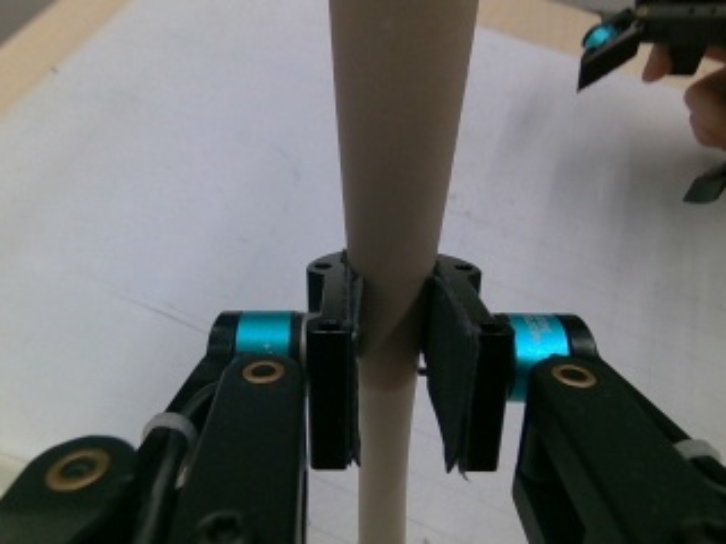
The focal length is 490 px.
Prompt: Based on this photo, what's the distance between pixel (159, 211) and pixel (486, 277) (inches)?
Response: Approx. 7.9 inches.

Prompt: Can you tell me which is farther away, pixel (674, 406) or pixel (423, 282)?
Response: Pixel (674, 406).

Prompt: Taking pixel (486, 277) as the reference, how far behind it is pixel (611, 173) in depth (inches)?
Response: Approx. 2.1 inches.

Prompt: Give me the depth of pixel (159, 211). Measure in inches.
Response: Approx. 11.6 inches.

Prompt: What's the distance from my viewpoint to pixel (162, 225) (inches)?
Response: Approx. 11.4 inches.

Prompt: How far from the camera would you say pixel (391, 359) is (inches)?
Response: Approx. 4.4 inches.

